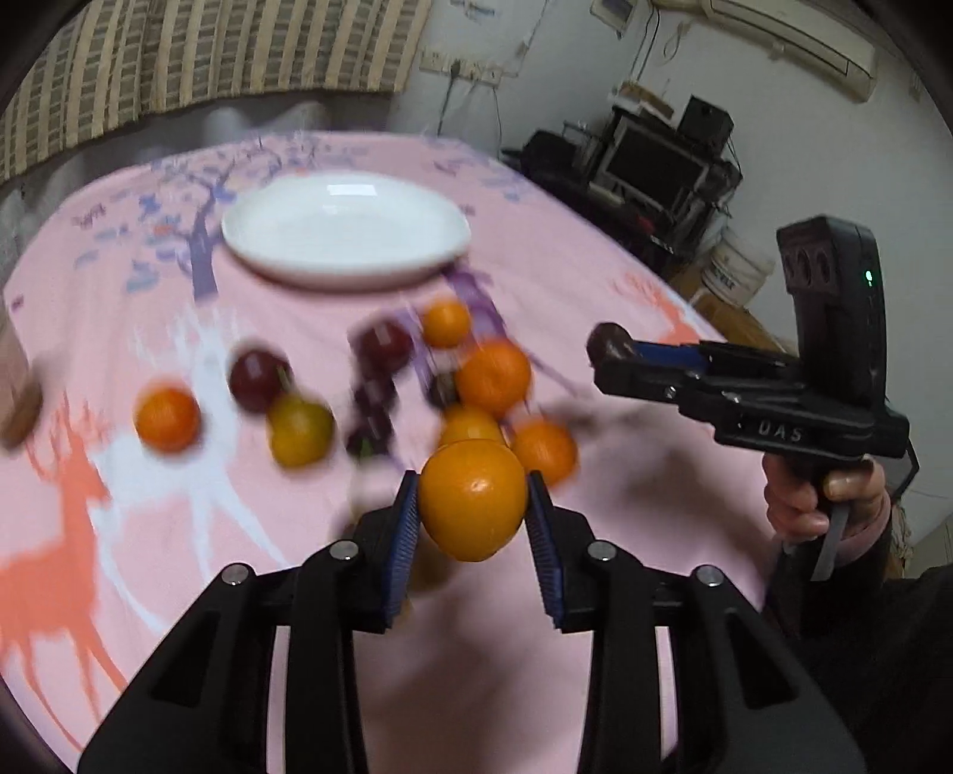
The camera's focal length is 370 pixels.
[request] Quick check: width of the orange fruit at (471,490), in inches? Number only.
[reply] 1.2
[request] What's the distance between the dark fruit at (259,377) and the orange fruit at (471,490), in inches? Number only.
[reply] 5.8
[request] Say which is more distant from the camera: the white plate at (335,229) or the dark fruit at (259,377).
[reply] white plate
